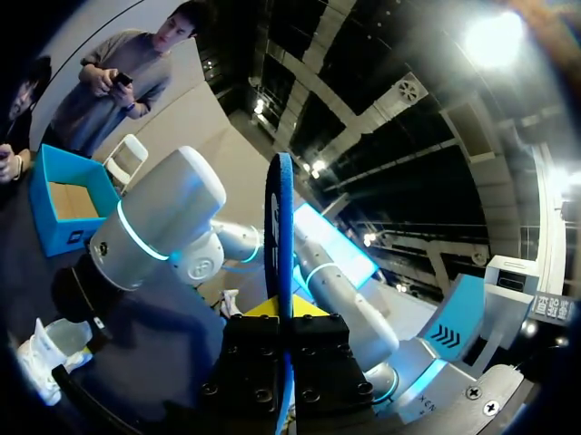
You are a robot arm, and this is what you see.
1. distance the spot at pixel (x=209, y=69) and the spot at pixel (x=445, y=250)
Use m. Roughly is fine.
9.6 m
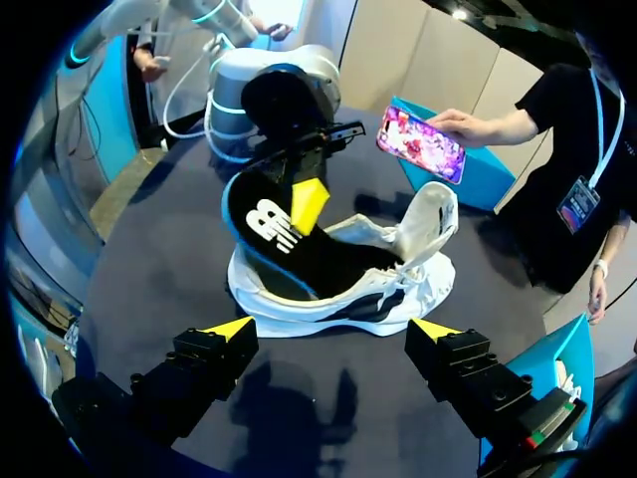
2. distance the spot at pixel (x=470, y=164) and the spot at pixel (x=369, y=75)
Use m. Roughly is fine.
1.6 m
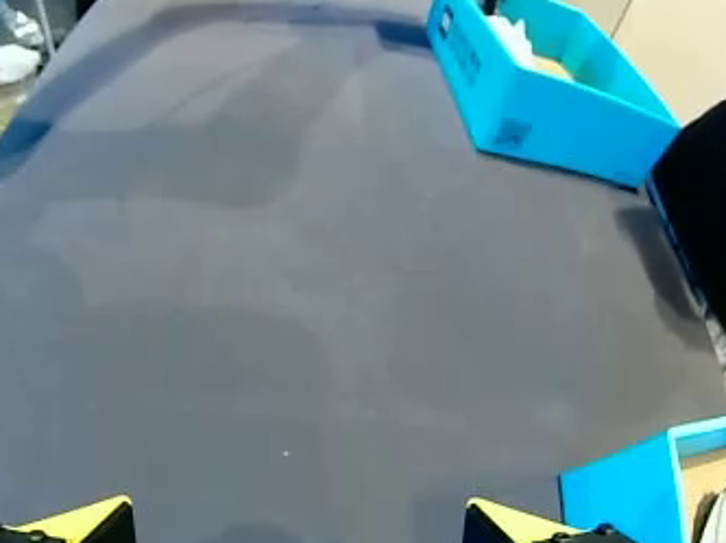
3. distance the spot at pixel (x=563, y=35) and the spot at pixel (x=46, y=459)
Use m. Roughly is fine.
1.0 m
